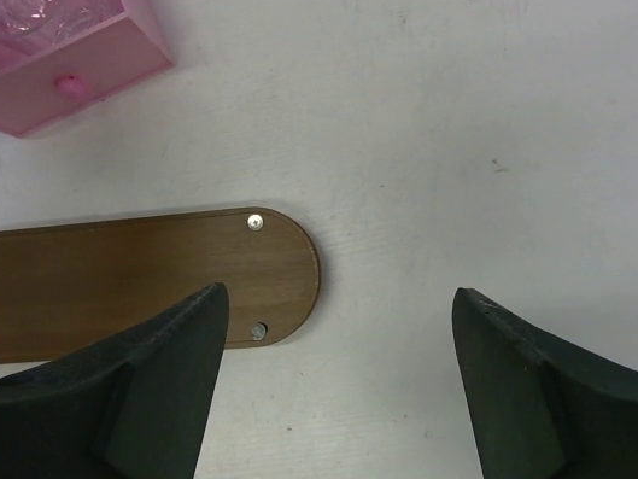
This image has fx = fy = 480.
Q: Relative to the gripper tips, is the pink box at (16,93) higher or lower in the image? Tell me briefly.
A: In the image, the pink box at (16,93) appears higher than the gripper tips.
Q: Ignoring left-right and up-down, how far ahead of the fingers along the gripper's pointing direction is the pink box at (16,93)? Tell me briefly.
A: About 216 millimetres, forward only.
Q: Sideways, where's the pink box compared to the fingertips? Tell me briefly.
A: Probably 236 millimetres to the left.
